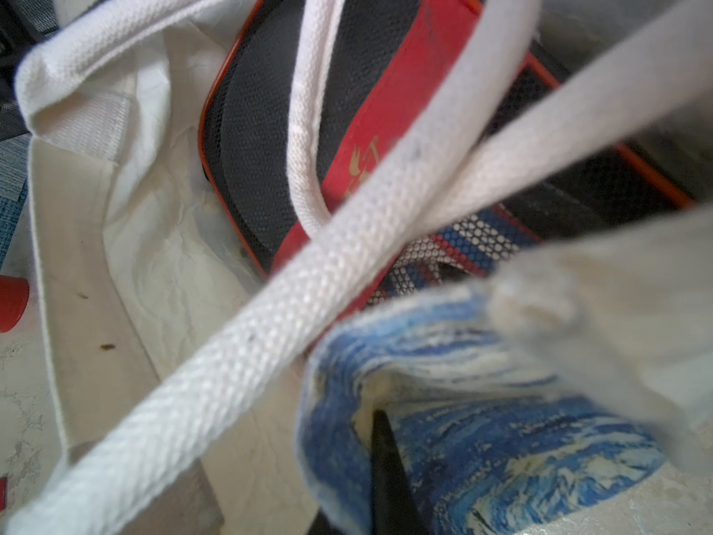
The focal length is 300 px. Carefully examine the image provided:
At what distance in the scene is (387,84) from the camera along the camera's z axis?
0.12 metres

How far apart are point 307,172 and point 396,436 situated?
108mm

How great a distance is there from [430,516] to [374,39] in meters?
0.19

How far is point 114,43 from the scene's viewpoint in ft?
0.44

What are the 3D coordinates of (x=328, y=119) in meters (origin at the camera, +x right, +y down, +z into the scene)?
(-0.013, -0.064, 0.138)

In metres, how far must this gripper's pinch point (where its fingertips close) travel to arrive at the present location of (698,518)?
0.28

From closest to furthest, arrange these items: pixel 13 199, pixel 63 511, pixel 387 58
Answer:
1. pixel 63 511
2. pixel 387 58
3. pixel 13 199

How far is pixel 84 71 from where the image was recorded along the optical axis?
0.441ft

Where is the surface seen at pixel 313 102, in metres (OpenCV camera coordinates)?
(-0.019, -0.067, 0.130)

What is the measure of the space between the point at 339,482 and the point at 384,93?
0.13m

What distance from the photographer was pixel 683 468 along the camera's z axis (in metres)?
0.21

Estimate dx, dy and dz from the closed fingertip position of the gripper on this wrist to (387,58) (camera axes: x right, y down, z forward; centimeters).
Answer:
(0.9, -13.0, 2.7)

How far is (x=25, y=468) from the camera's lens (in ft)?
1.46

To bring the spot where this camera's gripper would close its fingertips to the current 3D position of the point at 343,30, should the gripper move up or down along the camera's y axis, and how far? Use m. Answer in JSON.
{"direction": "up", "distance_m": 0.147}

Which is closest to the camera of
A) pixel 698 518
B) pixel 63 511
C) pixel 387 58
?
pixel 63 511

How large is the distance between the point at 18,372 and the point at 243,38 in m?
0.66

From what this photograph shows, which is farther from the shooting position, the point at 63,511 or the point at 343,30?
the point at 343,30

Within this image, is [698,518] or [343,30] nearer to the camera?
[343,30]

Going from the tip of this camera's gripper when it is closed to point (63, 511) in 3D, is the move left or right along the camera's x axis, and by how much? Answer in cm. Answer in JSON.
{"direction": "left", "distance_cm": 6.1}

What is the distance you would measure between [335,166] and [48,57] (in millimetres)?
125

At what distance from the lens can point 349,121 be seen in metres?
0.13

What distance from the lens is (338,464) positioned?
0.247 feet

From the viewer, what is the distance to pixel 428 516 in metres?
0.13

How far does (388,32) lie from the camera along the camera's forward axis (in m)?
0.12

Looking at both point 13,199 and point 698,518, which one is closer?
point 698,518

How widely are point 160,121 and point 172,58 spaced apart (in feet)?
0.11

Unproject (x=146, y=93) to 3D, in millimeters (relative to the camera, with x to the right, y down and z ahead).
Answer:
(-117, -91, 172)
